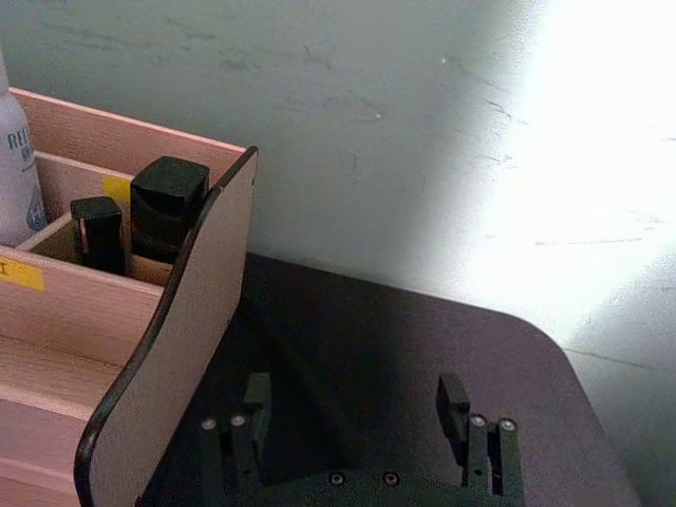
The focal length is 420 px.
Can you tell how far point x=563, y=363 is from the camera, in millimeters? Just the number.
372

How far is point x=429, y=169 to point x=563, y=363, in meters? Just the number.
0.213

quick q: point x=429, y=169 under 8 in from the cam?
no

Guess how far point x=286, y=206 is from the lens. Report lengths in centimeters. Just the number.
39.4

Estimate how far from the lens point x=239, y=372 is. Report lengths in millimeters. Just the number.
290

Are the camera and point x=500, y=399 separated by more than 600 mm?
no

